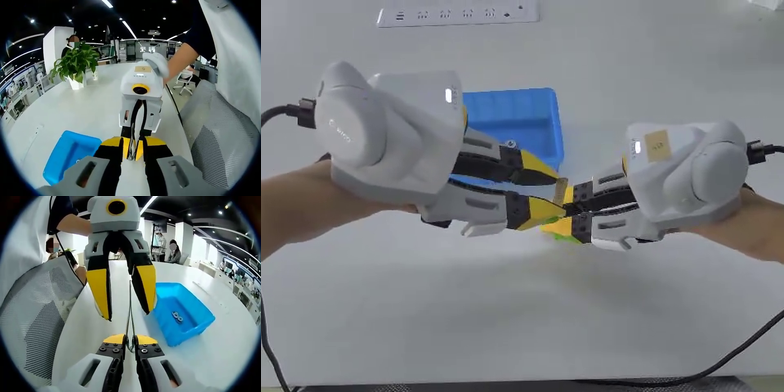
Depth of the blue container at 179,335 from the viewer?
Options: 33.1 cm | 18.4 cm | 59.5 cm | 10.2 cm

10.2 cm

Depth of the spot at pixel 160,235 from the viewer?
Options: 735.9 cm | 339.1 cm | 156.3 cm

156.3 cm

Depth of the spot at pixel 157,316 from the viewer?
Options: 12.1 cm | 18.2 cm

18.2 cm

